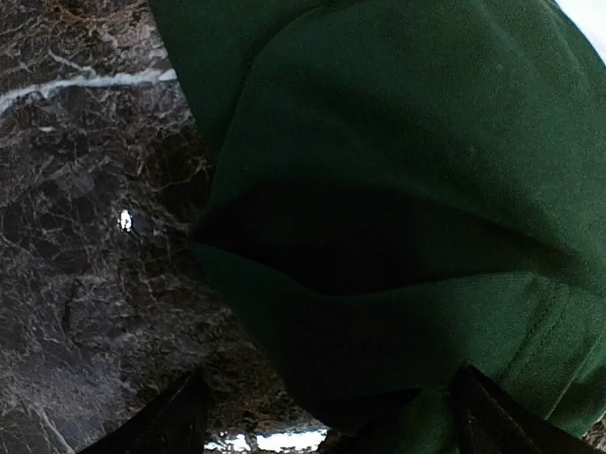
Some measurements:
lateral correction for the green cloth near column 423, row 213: right
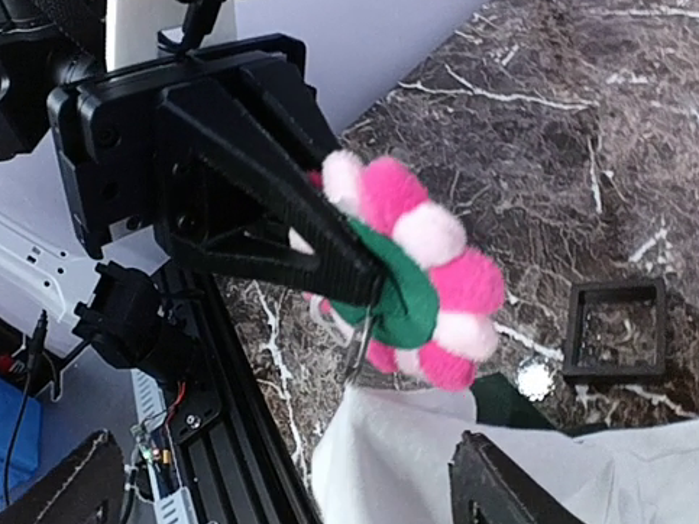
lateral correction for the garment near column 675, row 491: right
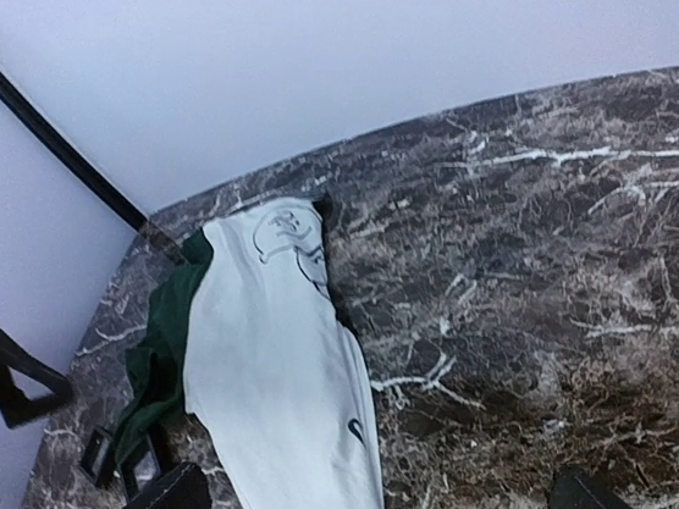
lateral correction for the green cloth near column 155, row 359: left
